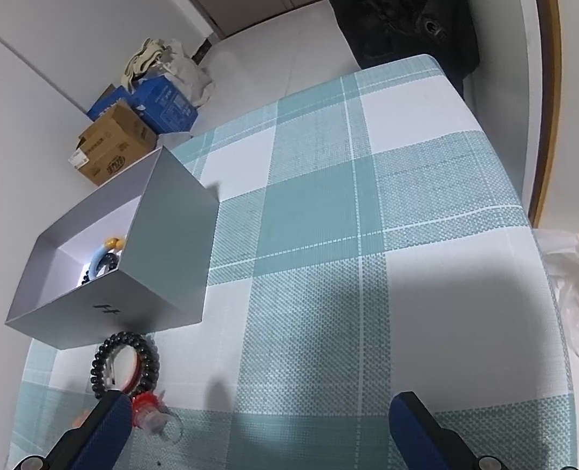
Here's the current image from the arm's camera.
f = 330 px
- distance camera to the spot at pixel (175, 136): 122.0 centimeters
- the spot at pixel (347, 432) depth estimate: 11.2 centimeters
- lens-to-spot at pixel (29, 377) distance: 24.3 centimeters
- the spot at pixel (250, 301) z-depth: 17.4 centimeters
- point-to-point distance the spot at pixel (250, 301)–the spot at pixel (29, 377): 27.6 centimeters
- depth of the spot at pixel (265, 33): 184.0 centimeters
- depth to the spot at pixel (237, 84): 147.7 centimeters
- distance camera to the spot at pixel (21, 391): 23.9 centimeters
